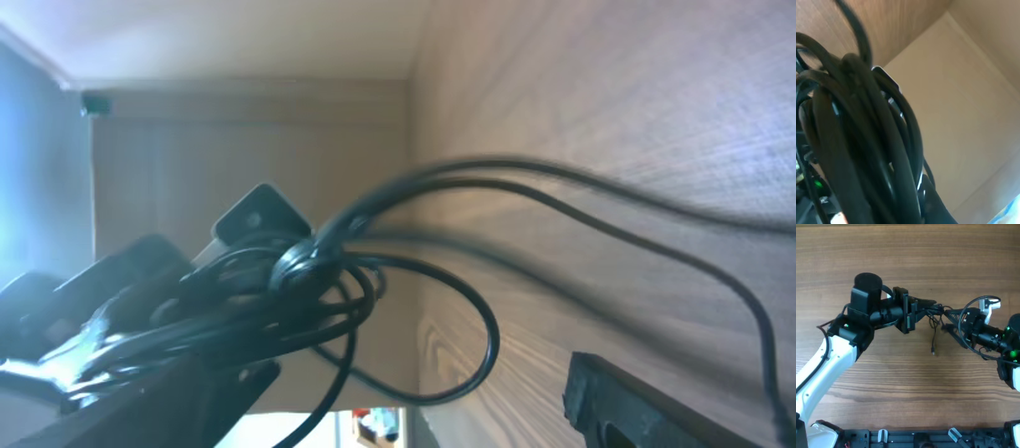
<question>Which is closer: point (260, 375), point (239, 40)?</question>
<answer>Point (260, 375)</answer>
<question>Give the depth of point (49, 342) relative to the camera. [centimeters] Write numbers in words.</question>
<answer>Nineteen centimetres</answer>
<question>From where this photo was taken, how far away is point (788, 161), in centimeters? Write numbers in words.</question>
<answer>Sixteen centimetres</answer>
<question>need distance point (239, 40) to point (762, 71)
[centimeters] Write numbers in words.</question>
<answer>Eighty-four centimetres</answer>
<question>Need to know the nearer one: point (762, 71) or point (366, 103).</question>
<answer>Point (762, 71)</answer>
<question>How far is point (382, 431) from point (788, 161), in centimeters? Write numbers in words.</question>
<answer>Two hundred fourteen centimetres</answer>
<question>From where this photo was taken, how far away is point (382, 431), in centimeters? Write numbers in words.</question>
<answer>Two hundred centimetres</answer>
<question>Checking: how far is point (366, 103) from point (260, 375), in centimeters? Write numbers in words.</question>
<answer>Eighty-five centimetres</answer>
